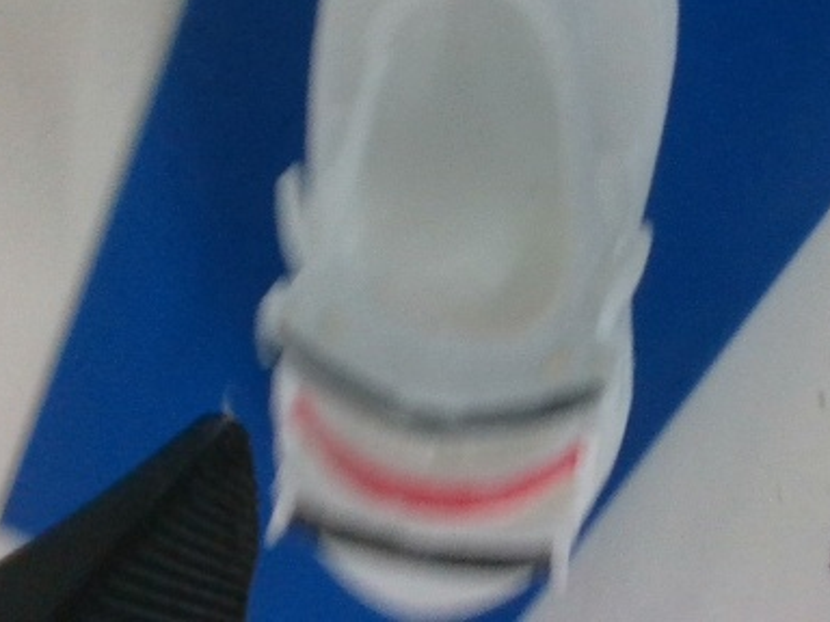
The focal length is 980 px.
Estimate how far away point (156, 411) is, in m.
0.18
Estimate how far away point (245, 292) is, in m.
0.17
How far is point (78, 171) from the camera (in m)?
0.16
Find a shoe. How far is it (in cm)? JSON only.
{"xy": [444, 318], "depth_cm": 16.1}
